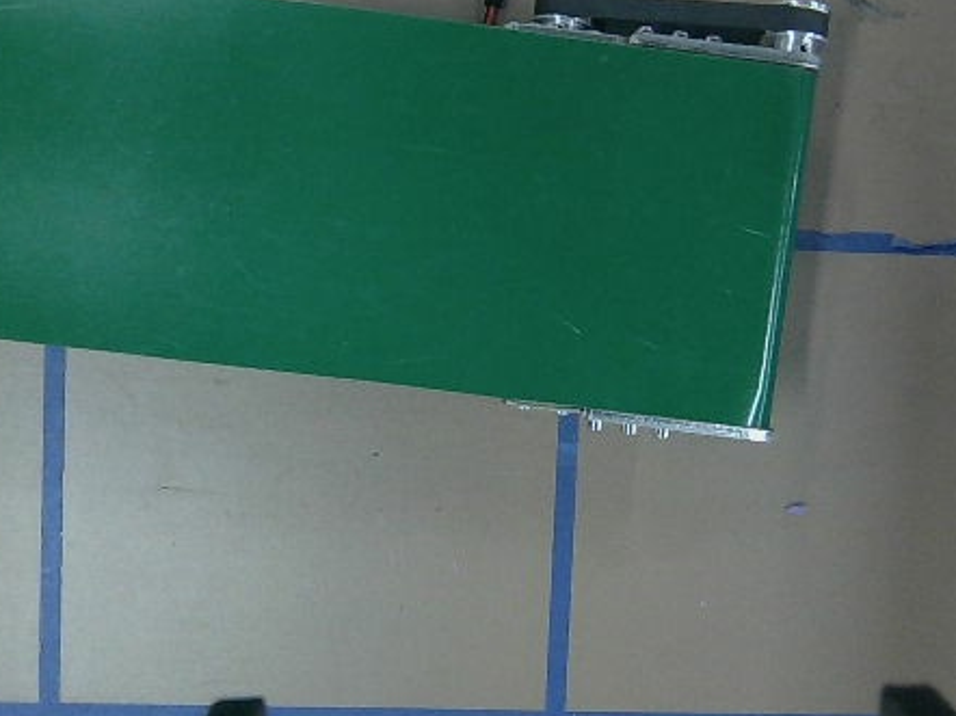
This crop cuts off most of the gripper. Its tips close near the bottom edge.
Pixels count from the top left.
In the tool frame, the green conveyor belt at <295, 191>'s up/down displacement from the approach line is 4 inches up.
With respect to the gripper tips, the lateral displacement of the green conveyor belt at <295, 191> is 4 inches left.
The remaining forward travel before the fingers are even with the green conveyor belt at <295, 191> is 10 inches.
